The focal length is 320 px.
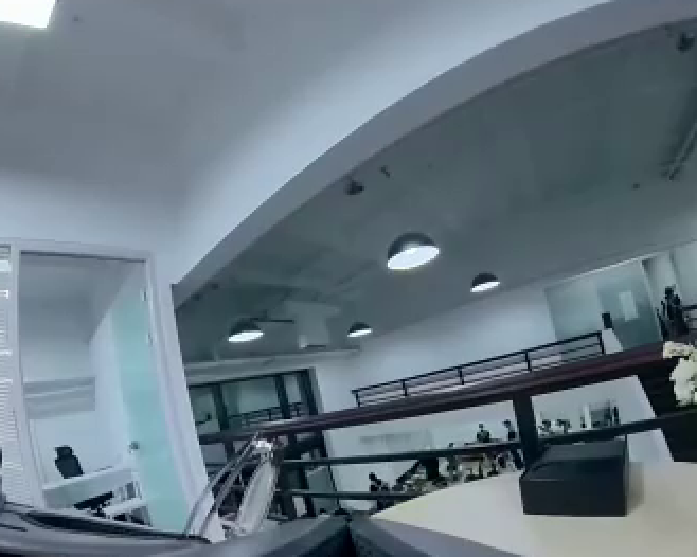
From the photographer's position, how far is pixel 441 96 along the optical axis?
1225 mm

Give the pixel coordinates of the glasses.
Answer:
(246, 490)

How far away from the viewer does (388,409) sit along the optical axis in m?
1.149

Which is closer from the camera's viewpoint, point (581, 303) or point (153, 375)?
point (153, 375)

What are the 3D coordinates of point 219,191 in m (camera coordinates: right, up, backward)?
(-0.792, 0.561, -1.966)

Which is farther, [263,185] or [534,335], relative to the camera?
[534,335]

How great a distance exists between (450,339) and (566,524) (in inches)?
218.13

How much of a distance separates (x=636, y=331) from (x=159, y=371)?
649.8cm

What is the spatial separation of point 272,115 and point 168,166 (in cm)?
130.8

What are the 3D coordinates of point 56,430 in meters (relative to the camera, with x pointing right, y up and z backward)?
(-3.703, -1.650, -2.843)

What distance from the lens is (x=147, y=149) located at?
8.043 ft

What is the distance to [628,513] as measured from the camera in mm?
334

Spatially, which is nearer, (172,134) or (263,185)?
(263,185)

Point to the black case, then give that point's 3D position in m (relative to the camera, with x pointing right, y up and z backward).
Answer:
[573, 475], at (0.414, -0.331, -0.429)

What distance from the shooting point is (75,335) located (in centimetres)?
335.8

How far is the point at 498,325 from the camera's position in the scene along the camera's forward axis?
17.352ft

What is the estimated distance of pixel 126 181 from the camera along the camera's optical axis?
222.4 cm

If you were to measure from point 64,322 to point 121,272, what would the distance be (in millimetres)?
2396

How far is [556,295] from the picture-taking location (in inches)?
202.18
